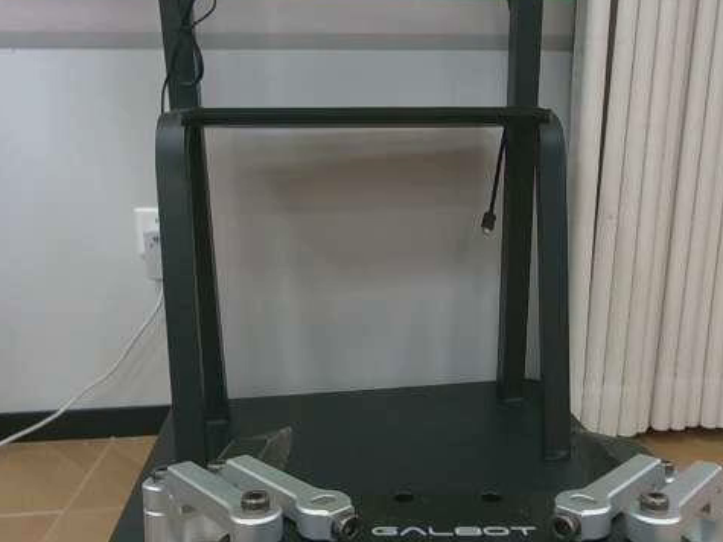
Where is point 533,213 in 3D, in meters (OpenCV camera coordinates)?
(0.289, -0.095, 0.989)

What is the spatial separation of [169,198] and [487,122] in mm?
423

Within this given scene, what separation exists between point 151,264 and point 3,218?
256 mm

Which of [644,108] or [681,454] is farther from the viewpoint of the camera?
[681,454]

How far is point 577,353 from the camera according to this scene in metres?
1.003

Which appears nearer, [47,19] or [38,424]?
[47,19]

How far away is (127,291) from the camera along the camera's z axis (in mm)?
1089

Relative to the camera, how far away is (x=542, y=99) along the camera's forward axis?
1049 mm

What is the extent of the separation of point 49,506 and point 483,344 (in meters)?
0.785

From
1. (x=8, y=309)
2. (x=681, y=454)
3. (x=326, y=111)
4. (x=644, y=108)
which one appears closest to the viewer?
(x=326, y=111)

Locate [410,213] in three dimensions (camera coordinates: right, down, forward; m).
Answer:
(0.089, -0.102, 1.085)

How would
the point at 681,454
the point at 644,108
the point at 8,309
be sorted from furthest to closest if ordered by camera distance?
the point at 8,309
the point at 681,454
the point at 644,108

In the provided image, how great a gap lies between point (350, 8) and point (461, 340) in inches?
24.40

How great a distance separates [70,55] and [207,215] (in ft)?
1.134

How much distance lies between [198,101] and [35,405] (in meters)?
0.658

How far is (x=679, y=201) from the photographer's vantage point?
3.134 feet

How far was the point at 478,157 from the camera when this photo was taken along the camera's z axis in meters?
1.069

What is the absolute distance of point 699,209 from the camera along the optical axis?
37.64 inches

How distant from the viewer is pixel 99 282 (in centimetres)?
108.4

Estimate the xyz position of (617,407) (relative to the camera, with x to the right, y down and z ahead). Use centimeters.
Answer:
(45.2, 24.1, 101.1)

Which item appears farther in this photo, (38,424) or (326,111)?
(38,424)

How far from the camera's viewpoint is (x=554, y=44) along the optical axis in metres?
1.027

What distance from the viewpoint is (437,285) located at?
3.665 feet
